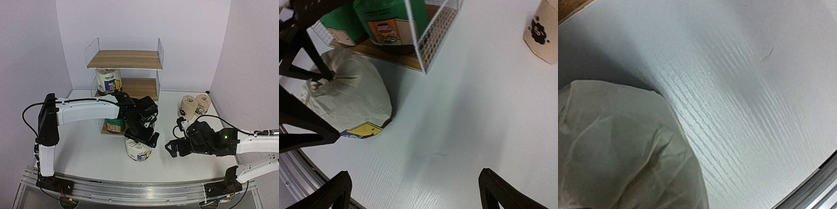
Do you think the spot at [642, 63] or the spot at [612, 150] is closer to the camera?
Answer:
The spot at [612, 150].
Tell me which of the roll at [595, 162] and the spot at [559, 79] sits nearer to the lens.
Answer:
The roll at [595, 162].
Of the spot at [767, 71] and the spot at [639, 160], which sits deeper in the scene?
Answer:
The spot at [767, 71].
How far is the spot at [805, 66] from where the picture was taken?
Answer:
Roughly 22.4 centimeters.
